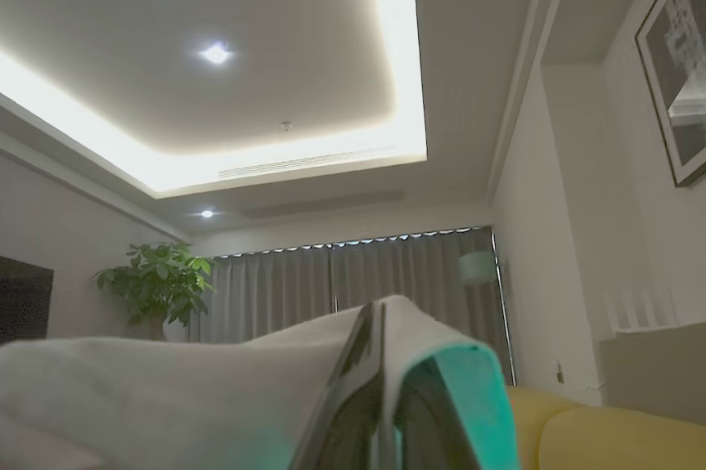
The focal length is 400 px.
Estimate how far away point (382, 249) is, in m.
3.848
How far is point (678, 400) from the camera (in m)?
1.005
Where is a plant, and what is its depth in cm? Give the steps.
Pixel: (159, 284)
Opposite edges: (131, 245), (190, 317)
Size in the image = sqrt((190 - 131)**2 + (317 - 245)**2) = 93 px
Real size ~ 72.5 cm
Depth = focal length * real size / size in the image = 400 * 72.5 / 93 = 311.8 cm
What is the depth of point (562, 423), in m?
1.158
